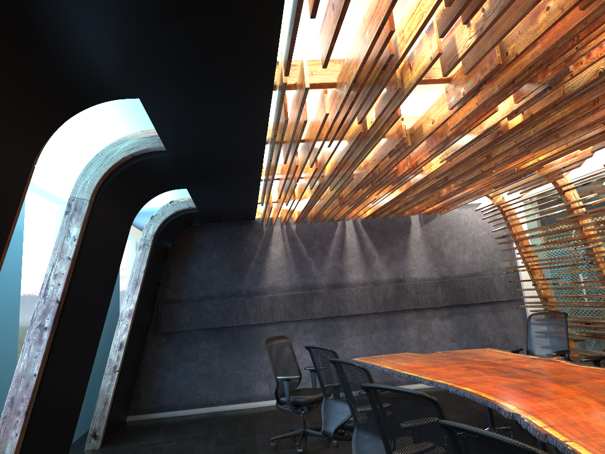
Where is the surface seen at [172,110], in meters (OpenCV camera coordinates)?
(-0.91, -0.82, 3.73)

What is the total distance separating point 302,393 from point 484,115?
4.15 metres

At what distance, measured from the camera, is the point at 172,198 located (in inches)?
385

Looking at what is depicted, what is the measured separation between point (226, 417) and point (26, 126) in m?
6.74

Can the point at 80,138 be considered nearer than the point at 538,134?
No

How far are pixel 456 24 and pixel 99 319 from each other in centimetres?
472

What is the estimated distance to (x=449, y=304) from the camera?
994cm

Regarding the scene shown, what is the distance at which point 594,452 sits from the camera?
2936 mm

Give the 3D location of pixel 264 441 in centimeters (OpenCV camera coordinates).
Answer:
(-47, 262, 718)

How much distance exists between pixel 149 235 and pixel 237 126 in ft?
13.8

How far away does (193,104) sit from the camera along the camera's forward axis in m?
3.65

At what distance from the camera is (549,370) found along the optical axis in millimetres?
5406

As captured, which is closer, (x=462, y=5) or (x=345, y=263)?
(x=462, y=5)

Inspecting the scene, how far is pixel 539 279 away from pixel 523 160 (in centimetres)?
268

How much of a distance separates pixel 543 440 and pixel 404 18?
2520 millimetres

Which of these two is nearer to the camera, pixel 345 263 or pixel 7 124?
pixel 7 124

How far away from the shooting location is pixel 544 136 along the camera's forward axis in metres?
4.89

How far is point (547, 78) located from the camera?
134 inches

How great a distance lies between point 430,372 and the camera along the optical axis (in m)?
5.93

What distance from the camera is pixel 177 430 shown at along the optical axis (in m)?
8.22

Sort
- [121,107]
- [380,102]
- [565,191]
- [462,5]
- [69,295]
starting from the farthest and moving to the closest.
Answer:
[565,191] → [121,107] → [69,295] → [380,102] → [462,5]

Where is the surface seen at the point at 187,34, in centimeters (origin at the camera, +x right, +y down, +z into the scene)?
(-59, -98, 266)

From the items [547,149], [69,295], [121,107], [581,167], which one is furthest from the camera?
[581,167]
